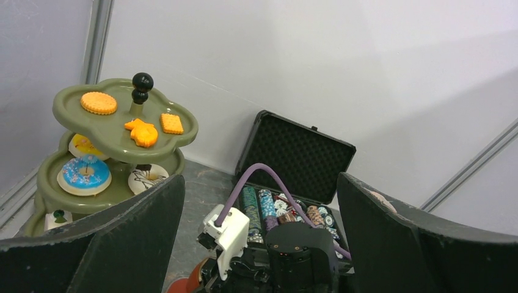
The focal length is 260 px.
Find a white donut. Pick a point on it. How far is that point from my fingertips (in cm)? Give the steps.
Where the fingertips would meet: at (259, 180), depth ≈ 14.9 cm
White donut: at (148, 174), depth ≈ 46.0 cm
Ahead = object depth − fingertip depth = 46.0 − 14.9 = 31.1 cm
Right of the fingertips ≈ -19.9 cm
Down from the fingertips ≈ 2.8 cm
Distance = √(ahead² + right² + down²) = √(31.1² + (-19.9)² + 2.8²) = 37.0 cm
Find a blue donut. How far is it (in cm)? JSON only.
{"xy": [81, 181], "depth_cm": 38.7}
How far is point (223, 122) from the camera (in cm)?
77.6
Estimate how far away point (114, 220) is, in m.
0.083
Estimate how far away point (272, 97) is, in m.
0.749
